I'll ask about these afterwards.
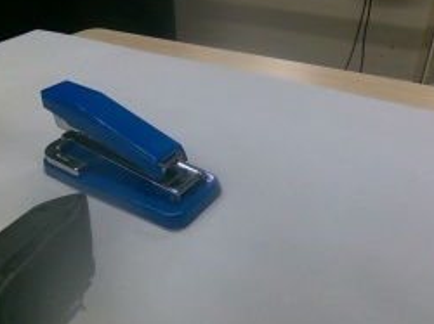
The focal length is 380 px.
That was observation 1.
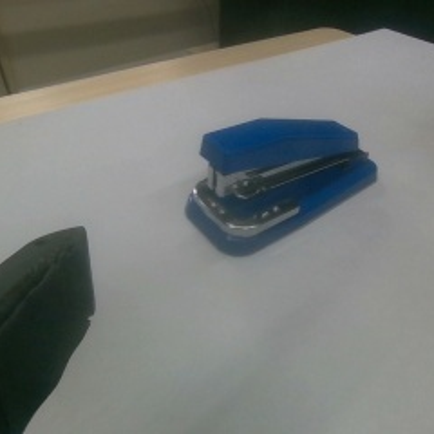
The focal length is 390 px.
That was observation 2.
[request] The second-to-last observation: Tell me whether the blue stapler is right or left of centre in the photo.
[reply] left
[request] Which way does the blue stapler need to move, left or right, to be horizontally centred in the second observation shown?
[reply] left
